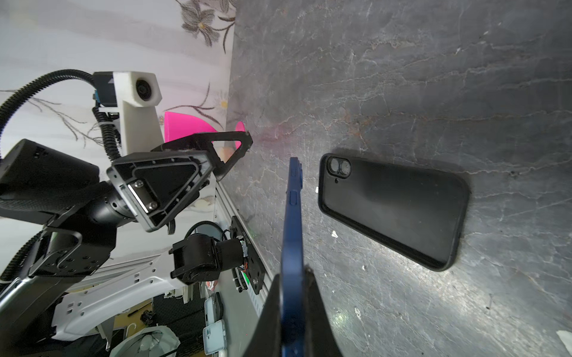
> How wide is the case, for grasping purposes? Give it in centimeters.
Width-wise, the case comes in at 7.5 cm.
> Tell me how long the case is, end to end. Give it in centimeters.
The actual length of the case is close to 15.4 cm.
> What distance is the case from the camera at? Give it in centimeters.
From the viewpoint of this photo, the case is 19.4 cm away.
